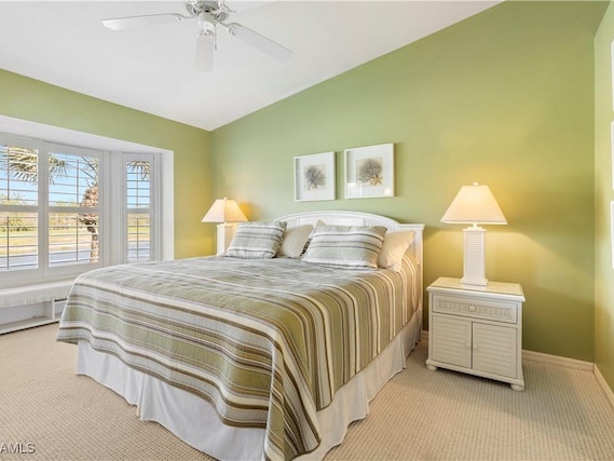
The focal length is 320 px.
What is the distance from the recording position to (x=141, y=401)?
1.91 m

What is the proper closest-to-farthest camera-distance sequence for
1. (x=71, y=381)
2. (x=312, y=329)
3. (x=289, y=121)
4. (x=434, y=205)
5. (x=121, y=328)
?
(x=312, y=329) → (x=121, y=328) → (x=71, y=381) → (x=434, y=205) → (x=289, y=121)

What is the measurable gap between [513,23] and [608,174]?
1501mm

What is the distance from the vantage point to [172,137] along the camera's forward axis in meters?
4.50

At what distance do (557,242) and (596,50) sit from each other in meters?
1.46

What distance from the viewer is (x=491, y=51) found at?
2.83m

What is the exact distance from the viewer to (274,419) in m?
1.27

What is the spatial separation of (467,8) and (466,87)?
25.5 inches

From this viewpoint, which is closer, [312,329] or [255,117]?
[312,329]

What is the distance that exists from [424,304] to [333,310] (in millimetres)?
1857

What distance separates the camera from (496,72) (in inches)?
110

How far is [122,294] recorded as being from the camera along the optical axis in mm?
2023

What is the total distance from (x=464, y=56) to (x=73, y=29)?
3.33 meters

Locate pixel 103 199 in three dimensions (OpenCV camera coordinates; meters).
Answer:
(-2.78, -0.43, 4.40)

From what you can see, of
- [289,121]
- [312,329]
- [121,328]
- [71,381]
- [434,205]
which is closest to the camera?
[312,329]

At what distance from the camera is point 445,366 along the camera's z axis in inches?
98.7

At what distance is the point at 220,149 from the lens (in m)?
4.84

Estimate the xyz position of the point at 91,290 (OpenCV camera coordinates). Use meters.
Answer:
(-1.50, 0.42, 2.24)

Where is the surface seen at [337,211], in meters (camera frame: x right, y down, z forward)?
(0.34, -0.22, 3.65)

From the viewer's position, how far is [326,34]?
2.95 m

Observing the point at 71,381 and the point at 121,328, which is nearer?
the point at 121,328

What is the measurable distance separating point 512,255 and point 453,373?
3.66ft

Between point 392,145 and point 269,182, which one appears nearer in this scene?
point 392,145
